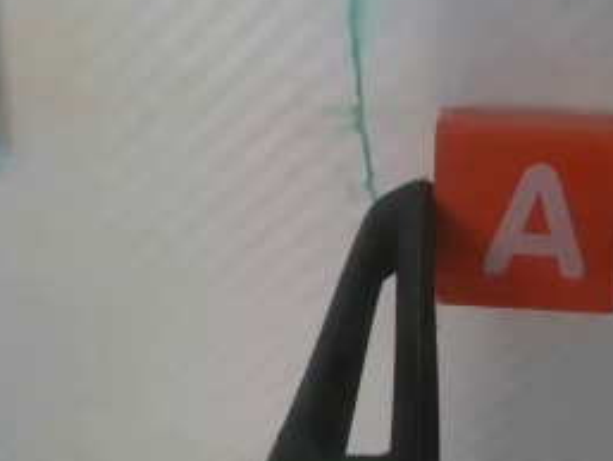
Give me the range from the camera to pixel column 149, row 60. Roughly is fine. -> Looks like 14 centimetres.
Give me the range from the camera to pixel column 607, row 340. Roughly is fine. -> Looks like 14 centimetres.
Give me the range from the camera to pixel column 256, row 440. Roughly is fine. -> Looks like 17 centimetres.
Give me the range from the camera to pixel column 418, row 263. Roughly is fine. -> Looks like 10 centimetres.
